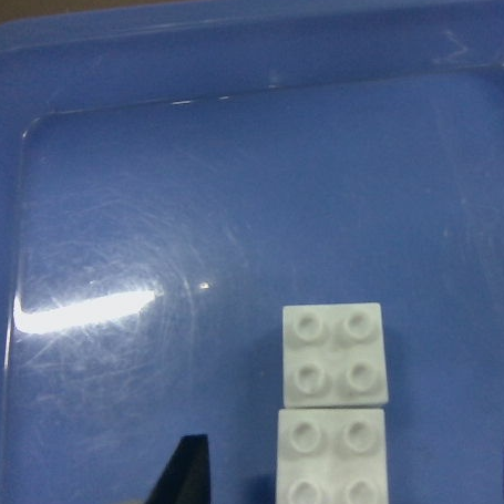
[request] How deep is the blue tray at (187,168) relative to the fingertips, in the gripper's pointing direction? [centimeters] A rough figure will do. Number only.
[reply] 6
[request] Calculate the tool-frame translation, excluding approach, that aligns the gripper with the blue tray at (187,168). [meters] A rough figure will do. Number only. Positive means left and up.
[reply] +0.06, +0.09
